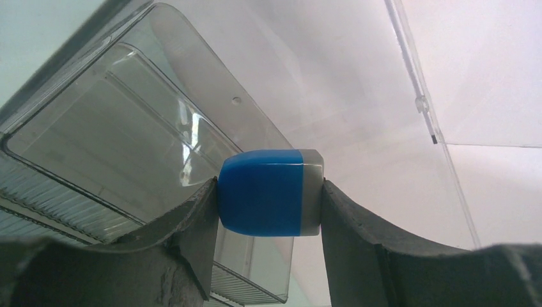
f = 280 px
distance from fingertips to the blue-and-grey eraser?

21 millimeters.

